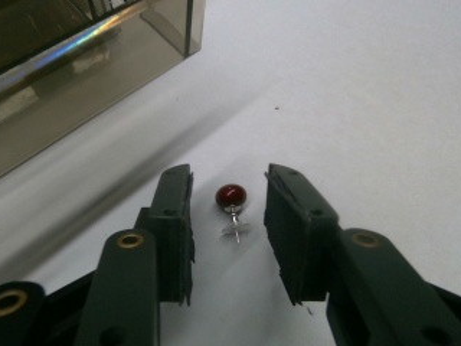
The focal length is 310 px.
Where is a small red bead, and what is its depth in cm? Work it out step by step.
Position in the image: (232, 192)
Opposite edges: (216, 196), (245, 196)
Apparent size = 245 - 216 = 29 px
Actual size ≈ 1.0 cm
Distance = focal length · actual size / apparent size = 310 · 1.0 / 29 = 10.7 cm
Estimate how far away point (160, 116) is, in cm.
13.5
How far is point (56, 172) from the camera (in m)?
0.122
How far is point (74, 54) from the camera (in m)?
0.069
